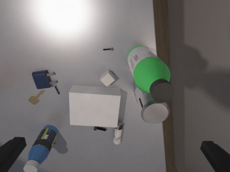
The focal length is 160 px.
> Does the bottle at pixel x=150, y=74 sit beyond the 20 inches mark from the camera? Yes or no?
No
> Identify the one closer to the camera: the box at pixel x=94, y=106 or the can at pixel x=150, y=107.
The can
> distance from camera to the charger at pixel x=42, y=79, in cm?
37.6 centimetres
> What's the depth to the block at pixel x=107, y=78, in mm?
369 millimetres
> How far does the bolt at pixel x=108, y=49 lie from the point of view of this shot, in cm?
36.2 centimetres
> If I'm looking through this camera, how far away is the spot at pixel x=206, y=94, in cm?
84.5 centimetres
